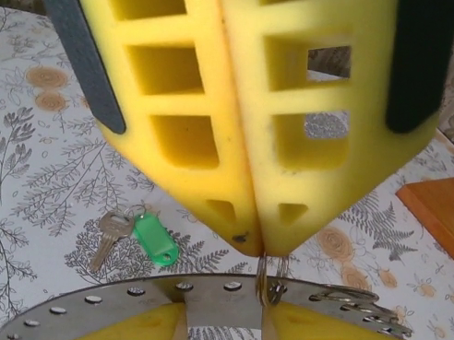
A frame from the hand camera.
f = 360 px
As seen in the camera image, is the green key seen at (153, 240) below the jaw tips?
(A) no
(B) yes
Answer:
(A)
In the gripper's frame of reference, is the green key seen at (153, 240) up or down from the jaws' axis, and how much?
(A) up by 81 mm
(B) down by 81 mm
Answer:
(B)
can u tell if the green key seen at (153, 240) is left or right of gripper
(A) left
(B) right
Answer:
(A)
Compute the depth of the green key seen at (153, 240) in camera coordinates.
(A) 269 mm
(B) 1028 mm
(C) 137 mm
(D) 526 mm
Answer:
(A)
